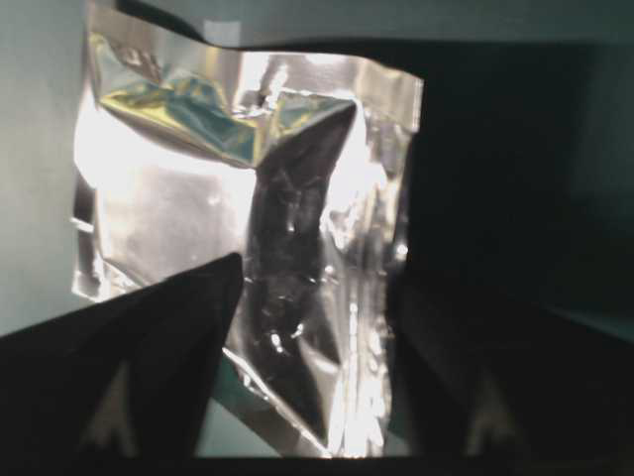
I'm trying to figure out if the point at x=593, y=46 or the bag @ x=248, y=198 is closer to the camera. Which?
A: the bag @ x=248, y=198
B: the point at x=593, y=46
B
Report the depth value at the point at x=466, y=417.
A: 11.6 cm
B: 20.9 cm
C: 37.4 cm
A
Which has the larger depth value, the point at x=225, y=454 or the point at x=534, y=286?
A: the point at x=534, y=286
B: the point at x=225, y=454
B
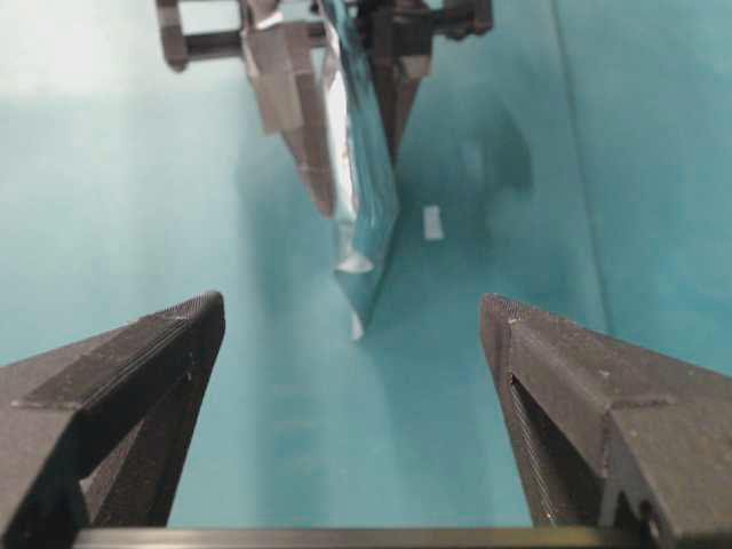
I'm trying to figure out if the point at x=249, y=413 or the point at x=547, y=442 is closer to the camera. Which?
A: the point at x=547, y=442
B: the point at x=249, y=413
A
Report the depth value at the small white scrap @ x=434, y=223.
A: 40.1 cm
B: 69.4 cm
C: 23.2 cm
A
Which has the larger depth value, the point at x=62, y=366 or the point at x=540, y=252?
A: the point at x=62, y=366
B: the point at x=540, y=252
B
